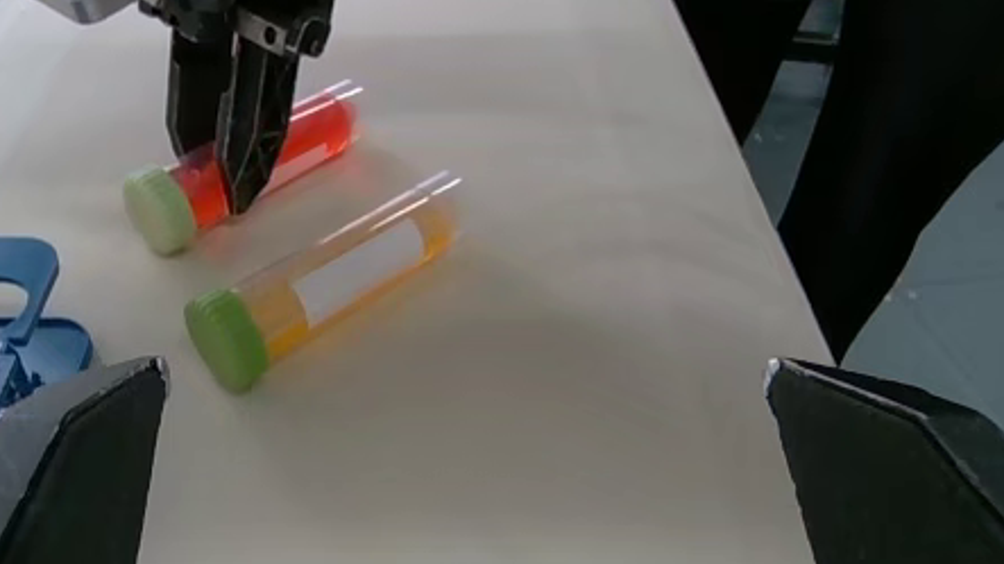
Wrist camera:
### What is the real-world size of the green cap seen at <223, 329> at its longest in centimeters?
~3.5cm

